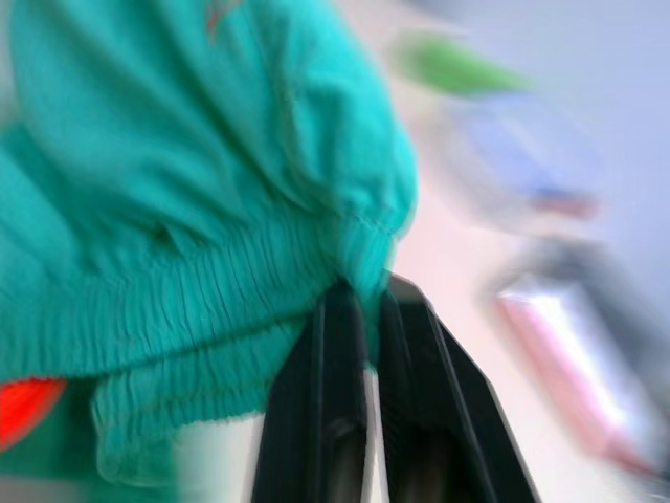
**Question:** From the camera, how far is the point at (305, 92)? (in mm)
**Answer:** 89 mm

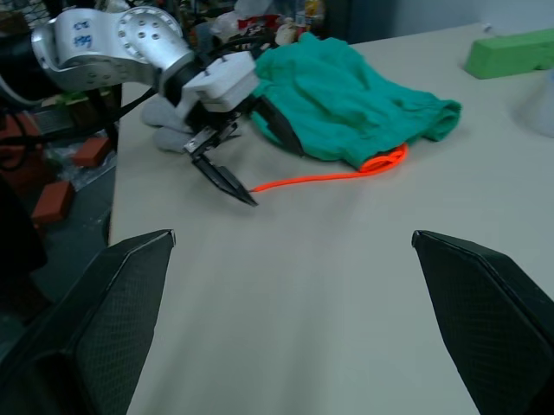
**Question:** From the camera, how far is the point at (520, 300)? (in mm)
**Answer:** 61 mm

